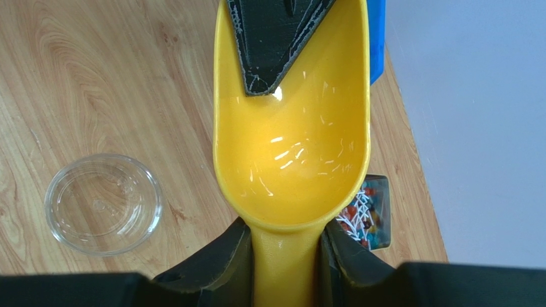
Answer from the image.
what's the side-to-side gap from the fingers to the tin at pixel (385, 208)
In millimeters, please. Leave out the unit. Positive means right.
+167

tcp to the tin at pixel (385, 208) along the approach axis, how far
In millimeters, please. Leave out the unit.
215

